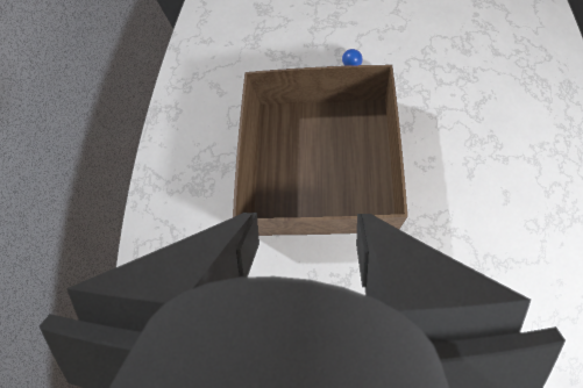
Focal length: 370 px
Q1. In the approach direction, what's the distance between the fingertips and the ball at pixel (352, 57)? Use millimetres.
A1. Still 359 mm.

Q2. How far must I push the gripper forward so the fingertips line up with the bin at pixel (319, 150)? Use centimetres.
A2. I'd say 30.6 cm.

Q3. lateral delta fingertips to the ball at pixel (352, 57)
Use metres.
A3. Should be 0.037 m right.

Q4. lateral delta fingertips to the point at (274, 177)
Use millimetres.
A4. 58 mm left, approximately.

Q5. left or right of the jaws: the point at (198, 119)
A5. Should be left.

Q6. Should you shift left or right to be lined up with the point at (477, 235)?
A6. Should be right.

